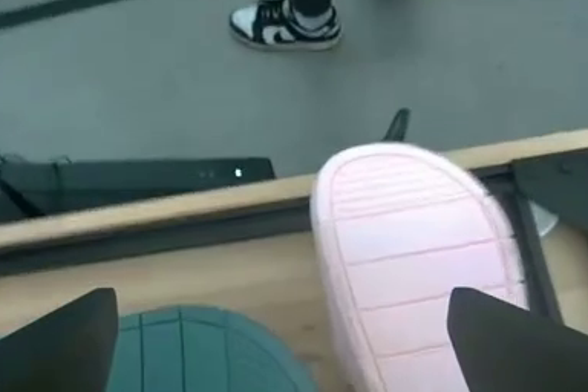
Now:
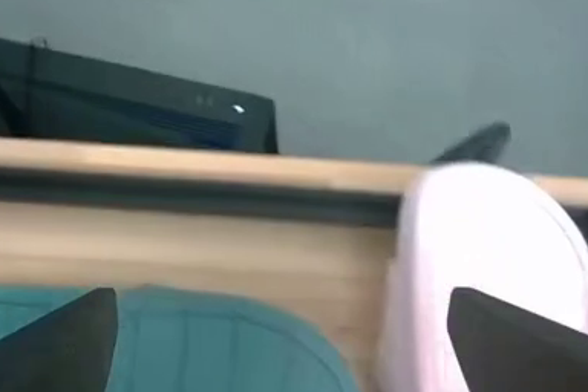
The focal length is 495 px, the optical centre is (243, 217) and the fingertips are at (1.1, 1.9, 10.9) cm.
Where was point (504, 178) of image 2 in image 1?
[397, 150]
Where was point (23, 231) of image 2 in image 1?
[25, 297]
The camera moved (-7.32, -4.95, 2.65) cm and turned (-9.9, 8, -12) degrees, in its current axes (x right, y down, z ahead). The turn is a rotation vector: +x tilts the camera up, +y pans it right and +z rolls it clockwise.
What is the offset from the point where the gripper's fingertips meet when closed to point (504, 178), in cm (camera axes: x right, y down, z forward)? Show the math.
In image 1: (397, 150)
Lens distortion: small
With the camera's turn undone = (397, 150) rotated by (9.9, -8, 12) degrees = (347, 91)
Shift in x = 347 − 504 = -157 px
Pixels from centre = 347 − 243 = 104 px
Depth = (focal length × move right − pixels from centre × move ahead) / shift = (495 × (-7.32) − 104 × 2.65) / (-157) = (-3623.4 − 275.6) / (-157) = -3899 / (-157) = 24.8 cm
Right of the camera = (x − centre x) × depth / focal length = (504 − 243) × 24.8 / 495 = 13.1 cm
Down from the camera = (y − centre y) × depth / focal length = (178 − 217) × 24.8 / 495 = -2.0 cm
Offset = (right, down, depth) − fingertips = (13.1, -2.0, 24.8) − (1.1, 1.9, 10.9) = (12.0, -3.9, 13.9) cm
Between the fingers? no
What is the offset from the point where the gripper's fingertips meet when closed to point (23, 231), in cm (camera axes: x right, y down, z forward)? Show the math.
In image 1: (25, 297)
Lens distortion: small
With the camera's turn undone = (25, 297) rotated by (9.9, -8, 12) degrees = (-66, 156)
Shift in x = -66 − 23 = -89 px
Pixels from centre = -66 − 243 = -309 px
Depth = (focal length × move right − pixels from centre × move ahead) / shift = (495 × (-7.32) − (-309) × 2.65) / (-89) = (-3623.4 − (-818.85)) / (-89) = -2804.55 / (-89) = 31.5 cm
Right of the camera = (x − centre x) × depth / focal length = (23 − 243) × 31.5 / 495 = -14.0 cm
Down from the camera = (y − centre y) × depth / focal length = (231 − 217) × 31.5 / 495 = 0.9 cm
Offset = (right, down, depth) − fingertips = (-14.0, 0.9, 31.5) − (1.1, 1.9, 10.9) = (-15.1, -1.0, 20.6) cm
Between the fingers? no
